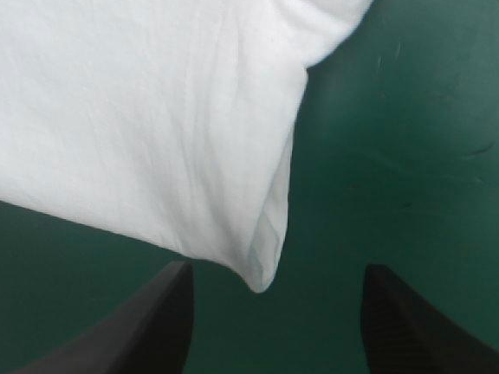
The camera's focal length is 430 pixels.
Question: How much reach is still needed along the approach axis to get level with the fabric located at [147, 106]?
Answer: Measured along the approach axis, the fingertips are short of the fabric located at [147, 106] by 5.9cm.

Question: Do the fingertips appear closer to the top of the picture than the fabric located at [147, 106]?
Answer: No.

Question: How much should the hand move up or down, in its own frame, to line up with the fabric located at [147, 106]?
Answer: The up/down offset of the fabric located at [147, 106] from the tool axis, in the tool frame, is 4.2cm up.

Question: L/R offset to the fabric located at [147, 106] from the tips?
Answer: To be in line with the fabric located at [147, 106], the fingertips should slide 4.9cm left.

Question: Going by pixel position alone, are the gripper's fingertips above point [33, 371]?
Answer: Yes.

